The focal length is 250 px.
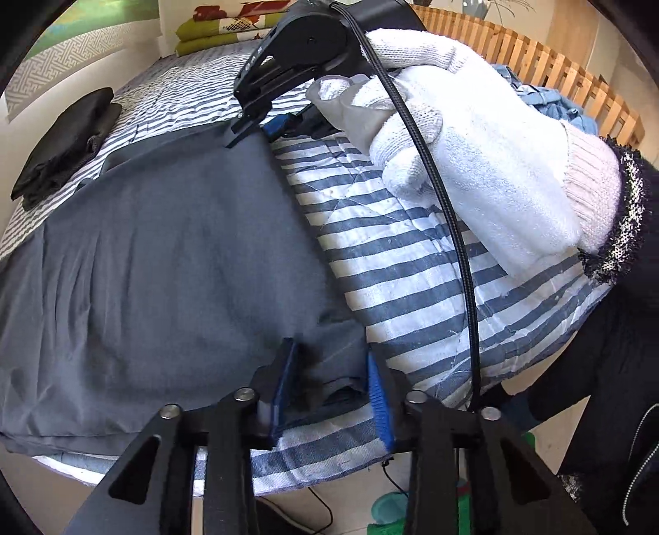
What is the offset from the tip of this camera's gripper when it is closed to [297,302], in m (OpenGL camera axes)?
(-0.016, 0.023, -0.003)

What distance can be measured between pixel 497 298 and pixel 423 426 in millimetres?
126

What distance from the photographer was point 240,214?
0.162 meters

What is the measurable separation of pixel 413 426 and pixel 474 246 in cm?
14.8

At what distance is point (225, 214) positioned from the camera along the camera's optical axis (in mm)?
163

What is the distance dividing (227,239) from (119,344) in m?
0.098

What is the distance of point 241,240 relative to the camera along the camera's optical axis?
154mm

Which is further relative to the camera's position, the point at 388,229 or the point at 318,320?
the point at 388,229

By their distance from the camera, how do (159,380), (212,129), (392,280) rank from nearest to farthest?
(159,380), (392,280), (212,129)

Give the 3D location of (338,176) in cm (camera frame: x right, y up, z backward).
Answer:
(0.7, 8.4, -20.0)

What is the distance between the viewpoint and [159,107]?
1.121 ft

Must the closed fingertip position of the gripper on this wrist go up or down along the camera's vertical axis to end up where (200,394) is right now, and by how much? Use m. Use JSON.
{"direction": "down", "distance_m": 0.024}

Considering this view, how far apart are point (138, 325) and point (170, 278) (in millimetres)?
36

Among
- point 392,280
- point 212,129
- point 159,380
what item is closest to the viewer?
point 159,380

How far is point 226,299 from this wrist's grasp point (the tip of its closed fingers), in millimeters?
62

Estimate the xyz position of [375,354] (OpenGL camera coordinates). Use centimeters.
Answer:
(2.1, -3.3, -11.1)

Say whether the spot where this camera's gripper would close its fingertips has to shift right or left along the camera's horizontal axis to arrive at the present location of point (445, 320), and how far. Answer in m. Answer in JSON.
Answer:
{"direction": "right", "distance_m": 0.070}

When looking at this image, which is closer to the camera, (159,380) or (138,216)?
(159,380)

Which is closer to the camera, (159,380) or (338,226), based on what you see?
(159,380)

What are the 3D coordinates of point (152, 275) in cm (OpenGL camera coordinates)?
(-11.3, 0.3, -13.8)

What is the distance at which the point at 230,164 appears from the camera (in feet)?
0.608

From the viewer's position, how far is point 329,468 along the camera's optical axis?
104mm

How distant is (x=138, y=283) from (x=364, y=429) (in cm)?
16.0

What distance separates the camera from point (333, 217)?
0.584 feet

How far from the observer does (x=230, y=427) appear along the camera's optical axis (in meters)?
0.062

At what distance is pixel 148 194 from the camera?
16.9 cm

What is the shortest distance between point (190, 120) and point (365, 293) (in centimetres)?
35.7
